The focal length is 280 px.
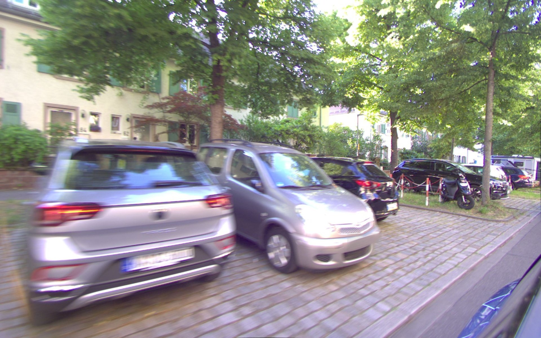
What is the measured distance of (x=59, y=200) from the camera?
2024 millimetres

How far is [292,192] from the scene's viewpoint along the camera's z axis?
369 cm

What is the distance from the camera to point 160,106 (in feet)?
44.0

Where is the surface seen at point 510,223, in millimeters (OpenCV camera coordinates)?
(6310, 1442, 7235)

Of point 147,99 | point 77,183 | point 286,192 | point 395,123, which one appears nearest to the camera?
point 77,183

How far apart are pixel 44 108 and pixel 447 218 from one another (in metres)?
15.8

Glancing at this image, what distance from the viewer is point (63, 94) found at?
12658mm

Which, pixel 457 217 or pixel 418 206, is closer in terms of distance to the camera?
pixel 457 217

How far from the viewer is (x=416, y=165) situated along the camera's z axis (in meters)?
12.7

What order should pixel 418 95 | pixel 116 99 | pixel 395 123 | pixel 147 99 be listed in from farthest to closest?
1. pixel 395 123
2. pixel 147 99
3. pixel 116 99
4. pixel 418 95

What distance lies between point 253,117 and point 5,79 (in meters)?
10.6

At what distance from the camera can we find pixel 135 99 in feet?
47.9

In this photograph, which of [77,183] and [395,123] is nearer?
[77,183]

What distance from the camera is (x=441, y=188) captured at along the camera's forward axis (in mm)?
9665

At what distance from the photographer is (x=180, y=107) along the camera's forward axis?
12951mm

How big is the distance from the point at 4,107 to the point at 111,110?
154 inches

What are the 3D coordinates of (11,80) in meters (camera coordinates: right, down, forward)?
(-10.53, -3.39, 11.54)

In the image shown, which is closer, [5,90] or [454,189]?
[454,189]

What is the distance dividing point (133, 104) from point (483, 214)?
15307mm

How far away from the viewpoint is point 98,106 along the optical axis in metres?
13.5

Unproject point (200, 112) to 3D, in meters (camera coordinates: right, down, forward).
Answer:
(-3.37, -2.61, 14.20)

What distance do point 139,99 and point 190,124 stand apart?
2.92m

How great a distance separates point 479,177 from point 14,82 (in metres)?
19.2
